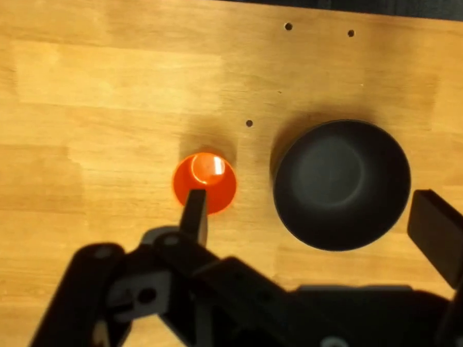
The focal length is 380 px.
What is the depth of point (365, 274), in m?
0.574
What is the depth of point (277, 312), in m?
0.079
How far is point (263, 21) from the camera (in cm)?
48.1
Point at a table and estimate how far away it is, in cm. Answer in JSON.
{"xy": [63, 105], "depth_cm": 50.2}
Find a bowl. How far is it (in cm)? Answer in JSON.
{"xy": [341, 184], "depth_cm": 52.7}
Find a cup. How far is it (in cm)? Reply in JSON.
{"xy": [210, 179], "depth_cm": 52.9}
